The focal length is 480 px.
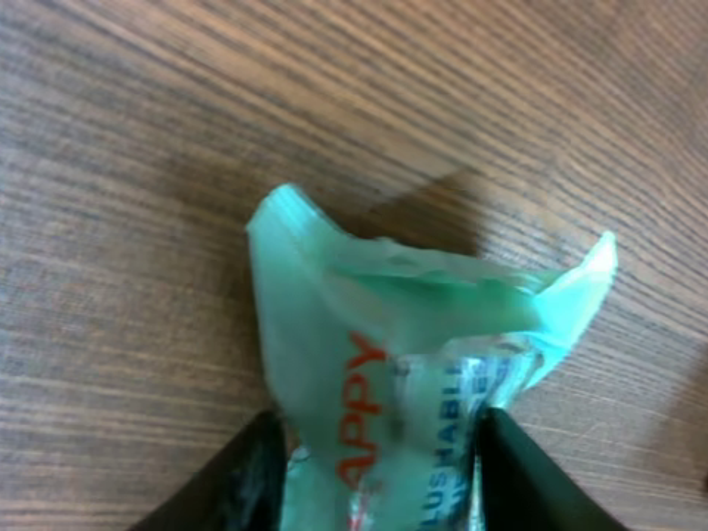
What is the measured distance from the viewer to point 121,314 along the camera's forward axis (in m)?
0.095

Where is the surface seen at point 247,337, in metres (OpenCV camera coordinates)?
(-0.023, 0.016, 0.106)

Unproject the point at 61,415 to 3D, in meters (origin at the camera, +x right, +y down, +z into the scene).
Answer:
(-0.057, 0.029, 0.097)

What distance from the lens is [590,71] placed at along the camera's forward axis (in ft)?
0.390

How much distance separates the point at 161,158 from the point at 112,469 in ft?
0.217

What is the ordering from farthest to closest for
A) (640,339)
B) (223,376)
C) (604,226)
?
(640,339)
(604,226)
(223,376)

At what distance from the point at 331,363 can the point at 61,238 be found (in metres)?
0.053

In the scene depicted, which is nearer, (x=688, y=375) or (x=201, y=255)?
(x=201, y=255)

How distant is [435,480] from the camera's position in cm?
8.3

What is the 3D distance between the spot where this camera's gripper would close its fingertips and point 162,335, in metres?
0.048

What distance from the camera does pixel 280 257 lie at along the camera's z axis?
9.2cm

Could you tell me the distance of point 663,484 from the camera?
0.189 metres

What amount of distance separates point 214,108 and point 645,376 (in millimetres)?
164

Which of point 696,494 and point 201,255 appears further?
point 696,494

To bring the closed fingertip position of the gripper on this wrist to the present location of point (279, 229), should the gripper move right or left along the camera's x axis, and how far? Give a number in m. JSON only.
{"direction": "left", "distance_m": 0.019}

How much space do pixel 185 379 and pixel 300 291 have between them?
0.035 m

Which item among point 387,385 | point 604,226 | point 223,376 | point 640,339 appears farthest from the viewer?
point 640,339

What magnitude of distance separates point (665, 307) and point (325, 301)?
13.2cm

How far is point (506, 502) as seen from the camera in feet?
0.243

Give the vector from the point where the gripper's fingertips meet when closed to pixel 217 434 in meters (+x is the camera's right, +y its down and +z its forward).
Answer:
(-0.036, 0.004, 0.015)

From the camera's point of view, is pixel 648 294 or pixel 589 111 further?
pixel 648 294

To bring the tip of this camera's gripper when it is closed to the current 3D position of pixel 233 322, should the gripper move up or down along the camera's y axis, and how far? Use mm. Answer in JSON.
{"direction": "up", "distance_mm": 22}

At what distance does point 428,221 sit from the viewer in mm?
114

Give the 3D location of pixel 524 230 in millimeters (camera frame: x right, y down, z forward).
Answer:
(46, -9, 125)

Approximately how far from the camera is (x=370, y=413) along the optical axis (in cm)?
8.2

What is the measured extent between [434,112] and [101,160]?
68mm

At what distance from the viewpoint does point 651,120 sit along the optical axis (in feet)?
0.429
